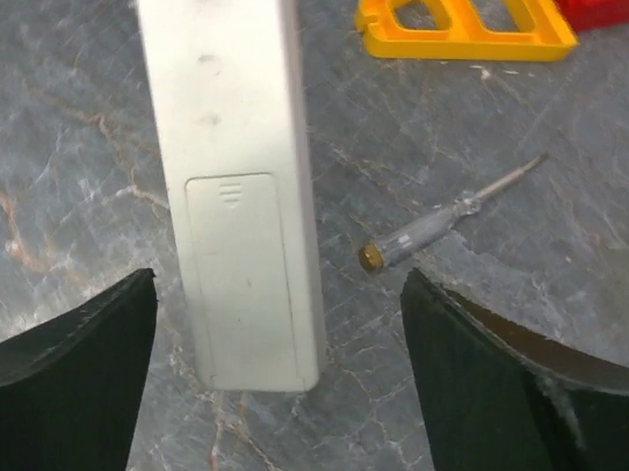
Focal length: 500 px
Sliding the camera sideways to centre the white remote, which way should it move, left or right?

left

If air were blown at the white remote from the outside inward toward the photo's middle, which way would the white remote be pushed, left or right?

right

